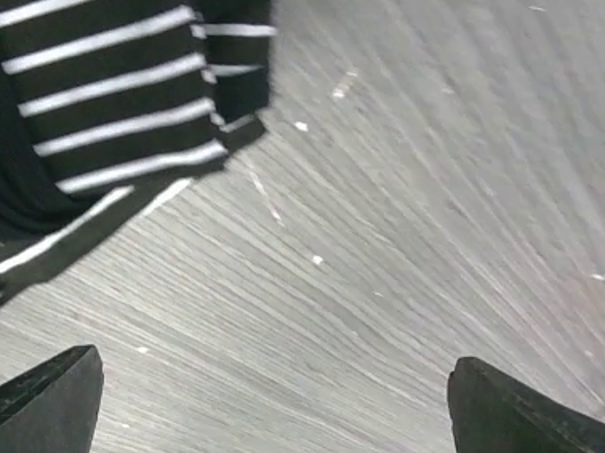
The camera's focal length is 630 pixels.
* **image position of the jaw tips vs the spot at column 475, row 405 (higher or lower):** higher
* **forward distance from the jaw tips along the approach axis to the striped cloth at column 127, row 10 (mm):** 46
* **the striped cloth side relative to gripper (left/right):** left
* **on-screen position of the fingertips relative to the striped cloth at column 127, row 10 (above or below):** below
